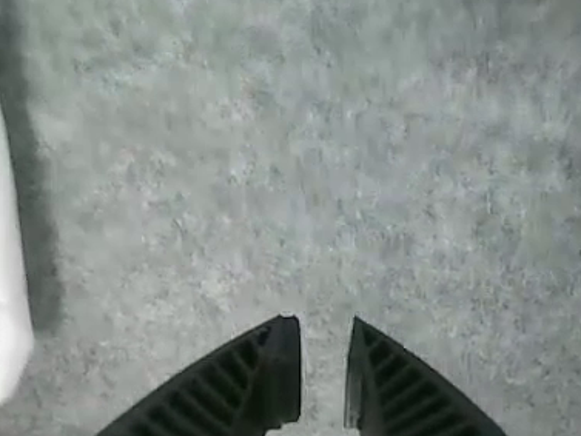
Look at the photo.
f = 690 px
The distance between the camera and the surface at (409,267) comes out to 23.4cm.
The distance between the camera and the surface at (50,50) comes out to 22.7cm.
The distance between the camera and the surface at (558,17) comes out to 20.4cm.
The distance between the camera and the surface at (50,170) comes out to 23.8cm.
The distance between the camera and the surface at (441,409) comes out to 10.4cm.
